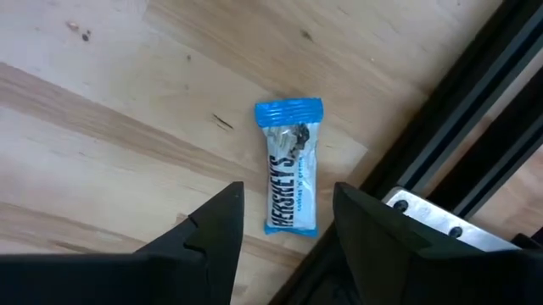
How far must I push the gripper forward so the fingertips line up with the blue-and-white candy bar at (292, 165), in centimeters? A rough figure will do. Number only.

4

